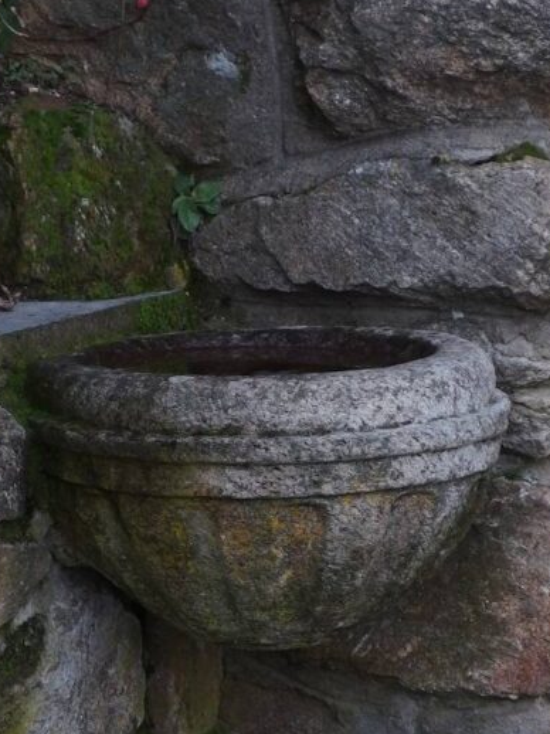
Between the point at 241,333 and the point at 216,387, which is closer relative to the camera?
the point at 216,387

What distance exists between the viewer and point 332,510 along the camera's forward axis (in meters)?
4.37

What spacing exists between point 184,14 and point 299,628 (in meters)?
1.15

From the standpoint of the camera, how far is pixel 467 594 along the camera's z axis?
5.17 meters

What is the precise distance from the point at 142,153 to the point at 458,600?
0.82m

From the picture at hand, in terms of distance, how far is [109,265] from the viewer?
5369mm

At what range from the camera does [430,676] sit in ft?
17.2

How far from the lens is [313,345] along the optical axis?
5183 mm

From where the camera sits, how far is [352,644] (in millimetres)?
5314

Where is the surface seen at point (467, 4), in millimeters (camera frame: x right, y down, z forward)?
(245, -461, 4979)

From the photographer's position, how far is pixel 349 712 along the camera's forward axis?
17.9 ft

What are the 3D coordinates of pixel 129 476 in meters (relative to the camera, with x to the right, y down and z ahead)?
(-0.17, 0.12, 4.43)

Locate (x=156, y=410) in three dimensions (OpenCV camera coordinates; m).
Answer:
(-0.13, 0.05, 4.33)

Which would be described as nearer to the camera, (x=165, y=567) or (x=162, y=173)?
(x=165, y=567)

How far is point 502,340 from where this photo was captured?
514 cm

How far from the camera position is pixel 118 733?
5.16 meters

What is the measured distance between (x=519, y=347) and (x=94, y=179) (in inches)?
25.8

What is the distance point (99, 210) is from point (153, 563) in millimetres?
894

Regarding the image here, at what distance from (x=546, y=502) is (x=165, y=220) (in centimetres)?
78

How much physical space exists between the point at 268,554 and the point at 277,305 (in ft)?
3.64

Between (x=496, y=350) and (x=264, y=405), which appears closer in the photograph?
(x=264, y=405)
